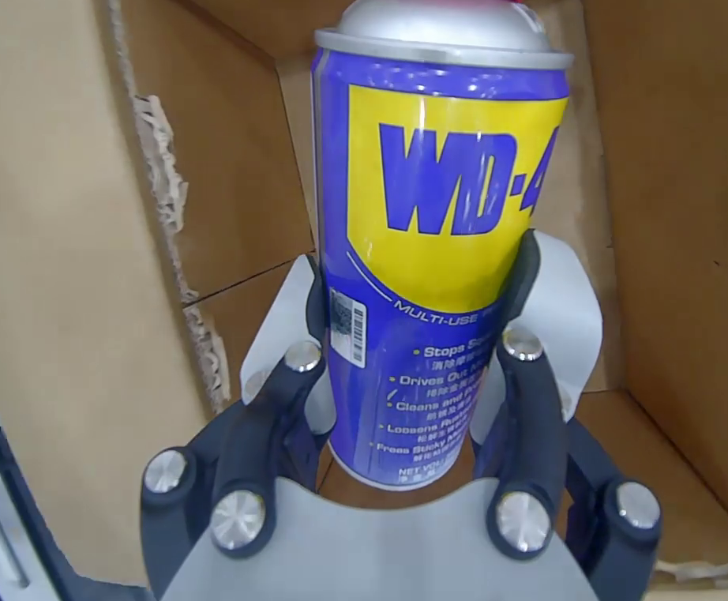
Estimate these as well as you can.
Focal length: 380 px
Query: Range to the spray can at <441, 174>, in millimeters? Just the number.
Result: 77
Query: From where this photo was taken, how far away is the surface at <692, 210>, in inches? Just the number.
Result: 5.9
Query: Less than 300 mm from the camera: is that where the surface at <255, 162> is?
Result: Yes.
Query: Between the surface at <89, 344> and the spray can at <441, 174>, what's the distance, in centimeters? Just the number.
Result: 17.2
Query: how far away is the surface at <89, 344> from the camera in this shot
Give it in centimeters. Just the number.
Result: 17.3
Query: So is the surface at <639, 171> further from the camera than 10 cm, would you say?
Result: Yes.
